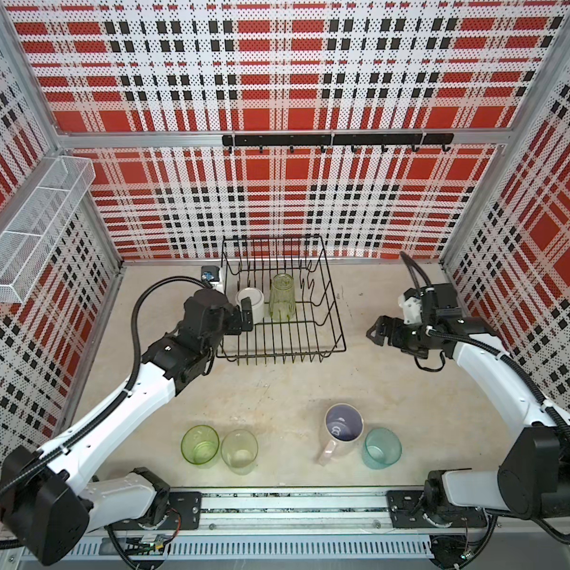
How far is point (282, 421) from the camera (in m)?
0.886
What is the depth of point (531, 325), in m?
0.881
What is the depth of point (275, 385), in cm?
94.2
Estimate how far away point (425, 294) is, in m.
0.690
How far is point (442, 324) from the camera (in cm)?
62.0
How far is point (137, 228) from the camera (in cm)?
117.1
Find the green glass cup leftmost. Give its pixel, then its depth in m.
(200, 444), 0.831 m
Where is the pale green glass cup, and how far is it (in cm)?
(239, 442), 73.9 cm
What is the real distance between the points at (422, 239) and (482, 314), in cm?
31.5
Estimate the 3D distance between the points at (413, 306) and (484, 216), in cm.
50.8
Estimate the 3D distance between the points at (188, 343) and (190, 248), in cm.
73.4
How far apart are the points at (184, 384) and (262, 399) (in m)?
0.408
